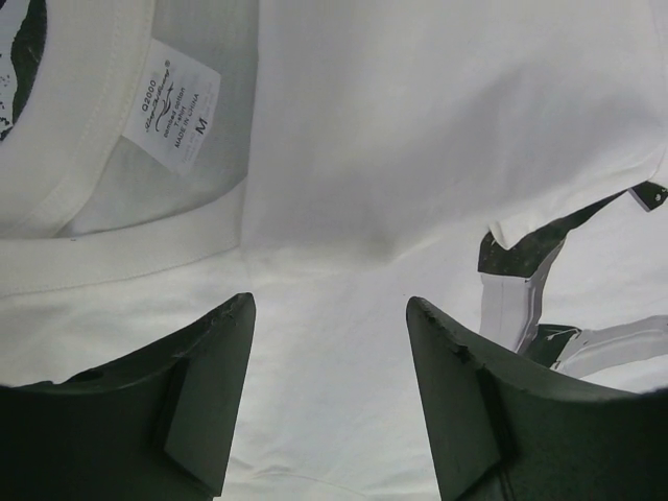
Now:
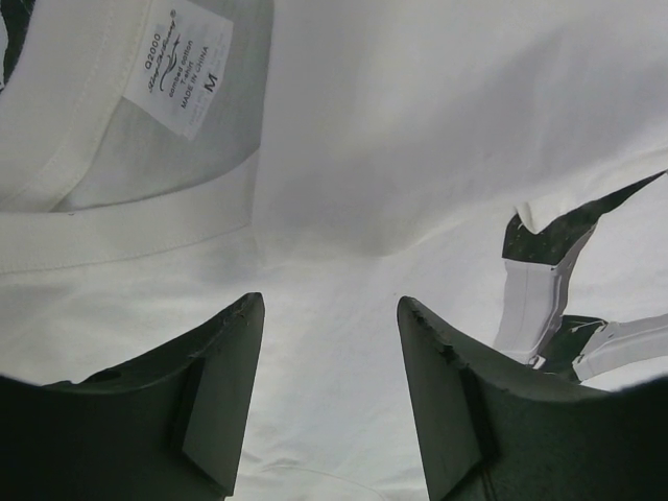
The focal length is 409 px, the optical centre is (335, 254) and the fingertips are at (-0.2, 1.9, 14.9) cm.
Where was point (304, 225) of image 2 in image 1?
[291, 244]
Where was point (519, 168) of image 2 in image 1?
[486, 192]
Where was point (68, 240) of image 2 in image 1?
[69, 263]
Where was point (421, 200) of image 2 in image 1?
[399, 220]
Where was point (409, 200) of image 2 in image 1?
[389, 220]
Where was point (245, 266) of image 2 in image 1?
[235, 284]
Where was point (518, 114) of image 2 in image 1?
[485, 142]
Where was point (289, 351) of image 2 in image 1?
[279, 362]
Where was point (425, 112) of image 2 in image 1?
[401, 140]
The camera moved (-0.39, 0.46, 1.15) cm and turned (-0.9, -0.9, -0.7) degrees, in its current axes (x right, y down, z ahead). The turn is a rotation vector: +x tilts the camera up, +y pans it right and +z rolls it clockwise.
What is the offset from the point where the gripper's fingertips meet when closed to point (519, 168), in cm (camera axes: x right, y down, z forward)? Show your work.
Same point in image 1: (486, 192)
Lens distortion: small
Without the rotation = (486, 192) rotated by (0.9, 0.9, 0.7) degrees = (495, 187)
Shift in x = 495 - 519 = -24 px
Pixels from centre = 495 - 335 = 160 px
Depth = (focal length * move right - pixels from centre * move ahead) / shift = (409 * (-0.39) - 160 * 1.15) / (-24) = (-159.51 - 184) / (-24) = -343.51 / (-24) = 14.3 cm
Right of the camera = (x - centre x) * depth / focal length = (519 - 335) * 14.3 / 409 = 6.4 cm
Down from the camera = (y - centre y) * depth / focal length = (168 - 254) * 14.3 / 409 = -3.0 cm
From the fingertips = (right, down, depth) - fingertips = (6.4, -3.0, 14.3) - (-0.2, 1.9, 14.9) = (6.6, -4.9, -0.6) cm
Would the fingertips close on that exact spot? no
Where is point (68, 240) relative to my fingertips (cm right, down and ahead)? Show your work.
Same point in image 1: (69, 263)
Lens distortion: small
Without the rotation = (69, 263) rotated by (0.9, 0.9, 0.7) degrees = (78, 253)
Shift in y = 253 - 240 = 13 px
Pixels from centre = 253 - 254 = -1 px
Depth = (focal length * move down - pixels from centre * move ahead) / shift = (409 * 0.46 - (-1) * 1.15) / 13 = (188.14 - (-1.15)) / 13 = 189.29 / 13 = 14.6 cm
Right of the camera = (x - centre x) * depth / focal length = (68 - 335) * 14.6 / 409 = -9.5 cm
Down from the camera = (y - centre y) * depth / focal length = (240 - 254) * 14.6 / 409 = -0.5 cm
From the fingertips = (right, down, depth) - fingertips = (-9.5, -0.5, 14.6) - (-0.2, 1.9, 14.9) = (-9.3, -2.4, -0.3) cm
Would the fingertips close on that exact spot? no
